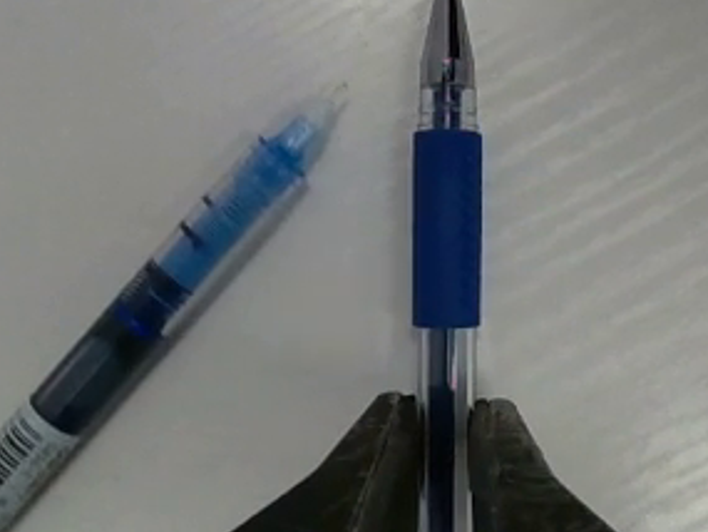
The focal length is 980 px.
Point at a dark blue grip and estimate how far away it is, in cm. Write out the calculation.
Pixel: (445, 157)
Opposite edges: (447, 130), (447, 326)
Span in the image = 326 - 130 = 196 px
Real span ≈ 2.9 cm
Depth = focal length · real span / span in the image = 980 · 2.9 / 196 = 14.5 cm
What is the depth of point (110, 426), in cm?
14.9
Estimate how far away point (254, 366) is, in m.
0.15
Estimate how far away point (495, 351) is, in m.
0.15
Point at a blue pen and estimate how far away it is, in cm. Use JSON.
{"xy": [242, 210], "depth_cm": 14.2}
